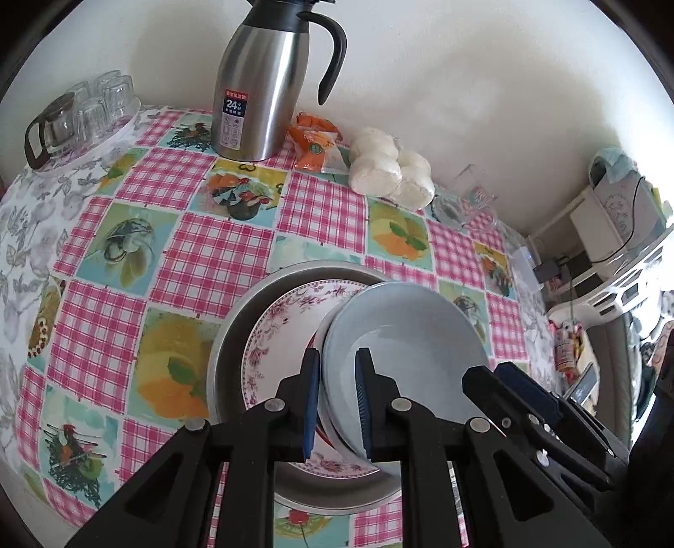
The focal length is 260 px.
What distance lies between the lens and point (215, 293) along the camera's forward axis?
0.256 m

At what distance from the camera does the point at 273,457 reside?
0.063m

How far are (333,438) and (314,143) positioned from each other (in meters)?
0.382

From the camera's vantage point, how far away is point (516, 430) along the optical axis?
85mm

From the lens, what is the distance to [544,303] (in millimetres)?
514

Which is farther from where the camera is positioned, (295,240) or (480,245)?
(480,245)

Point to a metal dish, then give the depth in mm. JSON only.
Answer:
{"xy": [236, 321], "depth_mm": 195}

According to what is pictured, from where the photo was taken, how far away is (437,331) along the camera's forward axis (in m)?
0.162

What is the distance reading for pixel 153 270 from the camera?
23.6 cm

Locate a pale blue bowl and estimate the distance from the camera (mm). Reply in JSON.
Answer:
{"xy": [405, 333], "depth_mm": 164}

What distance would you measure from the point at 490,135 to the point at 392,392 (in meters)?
0.593

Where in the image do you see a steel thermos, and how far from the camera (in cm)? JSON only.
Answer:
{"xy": [266, 80], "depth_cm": 24.0}

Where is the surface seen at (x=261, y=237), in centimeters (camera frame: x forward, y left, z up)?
(30.3, 9.1, 6.3)

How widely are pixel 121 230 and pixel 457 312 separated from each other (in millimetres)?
367

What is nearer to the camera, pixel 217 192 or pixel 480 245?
pixel 217 192

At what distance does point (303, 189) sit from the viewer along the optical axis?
359 mm

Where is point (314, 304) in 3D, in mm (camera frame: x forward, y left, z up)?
(244, 20, -14)

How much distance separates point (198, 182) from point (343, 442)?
0.353 m

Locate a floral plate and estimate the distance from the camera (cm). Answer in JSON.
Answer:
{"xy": [287, 321], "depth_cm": 23.0}

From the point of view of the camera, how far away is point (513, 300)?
44.7 cm

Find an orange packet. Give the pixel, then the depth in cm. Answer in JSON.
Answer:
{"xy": [314, 143], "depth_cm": 35.1}
